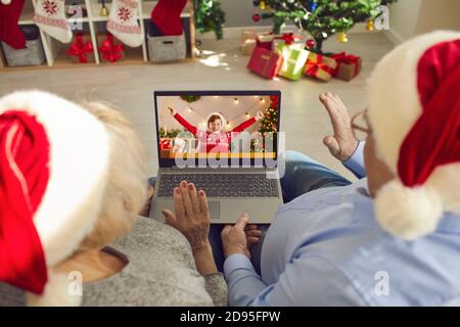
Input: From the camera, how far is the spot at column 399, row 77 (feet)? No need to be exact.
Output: approximately 4 feet
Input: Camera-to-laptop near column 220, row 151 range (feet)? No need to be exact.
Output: approximately 6 feet
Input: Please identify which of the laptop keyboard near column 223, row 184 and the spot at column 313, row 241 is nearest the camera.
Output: the spot at column 313, row 241
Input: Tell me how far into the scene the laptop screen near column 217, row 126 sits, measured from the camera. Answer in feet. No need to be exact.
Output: approximately 6 feet
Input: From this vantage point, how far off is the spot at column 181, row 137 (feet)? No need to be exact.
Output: approximately 6 feet
